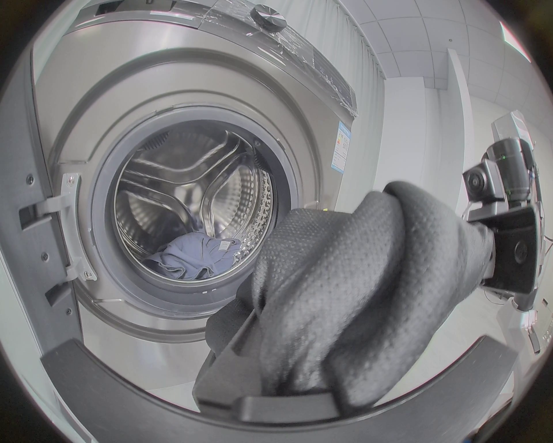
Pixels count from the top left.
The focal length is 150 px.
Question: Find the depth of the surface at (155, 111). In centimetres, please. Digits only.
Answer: 11.1

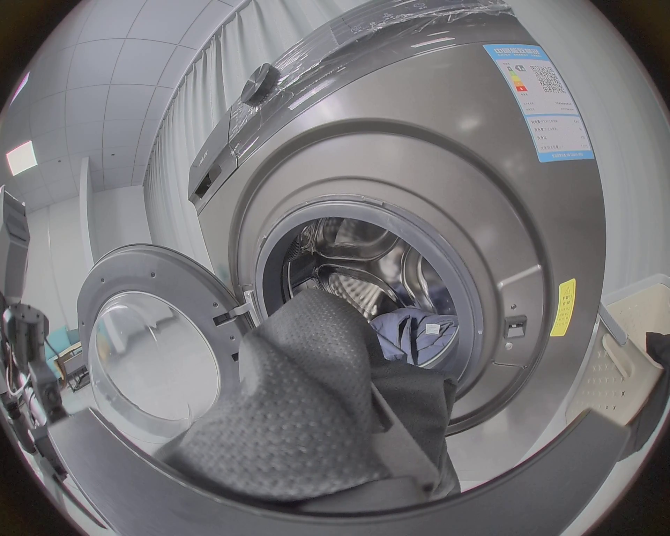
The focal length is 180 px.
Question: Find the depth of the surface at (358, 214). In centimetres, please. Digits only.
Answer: 16.7

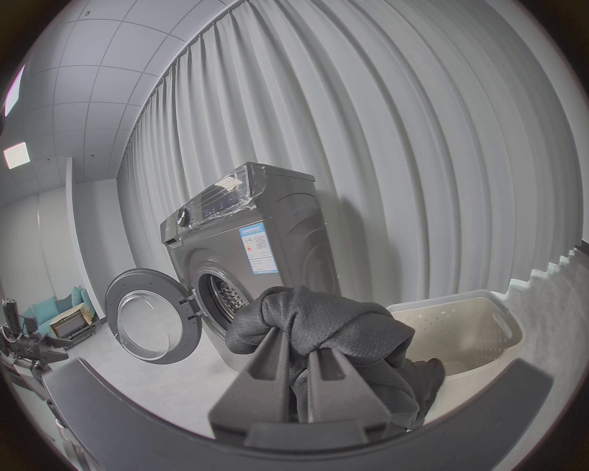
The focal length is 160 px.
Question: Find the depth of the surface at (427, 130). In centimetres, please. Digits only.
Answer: 50.6

